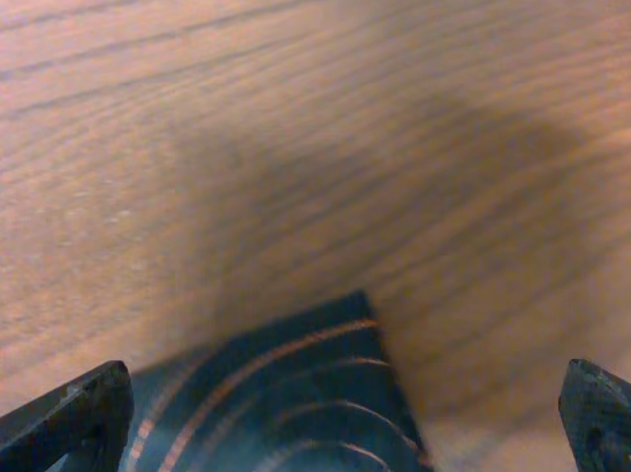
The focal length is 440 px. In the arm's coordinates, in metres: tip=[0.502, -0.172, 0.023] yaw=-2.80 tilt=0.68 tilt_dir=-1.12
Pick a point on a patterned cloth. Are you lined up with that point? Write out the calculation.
Patterned cloth: at (273, 408)
Going straight down, the gripper lands at: (352, 386)
Error right in the image ~ -0.023 m
Error up in the image ~ -0.007 m
Image right, in the arm's axes = (cos(yaw), sin(yaw)) = (cos(-2.80), sin(-2.80)) = (-0.942, -0.335)
Image up, in the arm's axes = (-sin(yaw), cos(yaw)) = (0.335, -0.942)
Move = error right * image right + error up * image up = -0.023 * (-0.942, -0.335) + (-0.007) * (0.335, -0.942) = (0.019, 0.014) m
Target = tip + move = (0.502, -0.172) + (0.019, 0.014) = (0.521, -0.158) m
Distance to move = sqrt(0.019**2 + 0.014**2) = 0.024 m
Lined up (within 0.02 m)? 0.024 >= 0.02, so no
